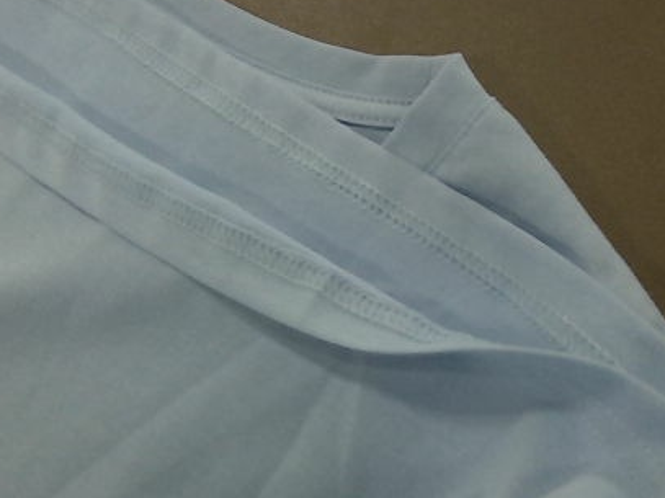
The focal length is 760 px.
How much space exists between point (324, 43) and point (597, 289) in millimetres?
119

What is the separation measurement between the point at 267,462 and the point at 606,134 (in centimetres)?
13.2

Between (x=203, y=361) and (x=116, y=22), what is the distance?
0.132m

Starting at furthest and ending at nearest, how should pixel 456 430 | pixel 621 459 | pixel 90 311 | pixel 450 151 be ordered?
1. pixel 90 311
2. pixel 450 151
3. pixel 456 430
4. pixel 621 459

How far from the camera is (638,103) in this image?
20.7cm

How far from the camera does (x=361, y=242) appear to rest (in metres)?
0.222

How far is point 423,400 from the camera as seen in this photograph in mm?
202

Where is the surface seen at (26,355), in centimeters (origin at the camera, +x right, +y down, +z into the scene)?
(-9.7, 3.4, 25.0)

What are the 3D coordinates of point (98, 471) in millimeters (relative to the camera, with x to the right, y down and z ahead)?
(-69, 66, 230)

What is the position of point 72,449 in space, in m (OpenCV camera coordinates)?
(-0.078, 0.061, 0.235)

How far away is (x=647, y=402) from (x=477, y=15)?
0.127 metres

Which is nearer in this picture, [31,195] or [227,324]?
[227,324]

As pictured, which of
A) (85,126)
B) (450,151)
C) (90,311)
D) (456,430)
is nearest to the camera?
(456,430)

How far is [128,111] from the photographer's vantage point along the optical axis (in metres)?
0.267

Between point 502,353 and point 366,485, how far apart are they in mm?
51

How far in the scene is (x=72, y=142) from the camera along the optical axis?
0.266 m

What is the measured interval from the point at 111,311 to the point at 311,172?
7.7 centimetres

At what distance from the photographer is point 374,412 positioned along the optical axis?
206 millimetres

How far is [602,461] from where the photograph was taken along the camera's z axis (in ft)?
0.580

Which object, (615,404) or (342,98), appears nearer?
(615,404)

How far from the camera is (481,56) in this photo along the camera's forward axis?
22.8 centimetres

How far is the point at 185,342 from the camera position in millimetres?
232

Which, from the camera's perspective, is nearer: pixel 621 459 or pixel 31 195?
pixel 621 459
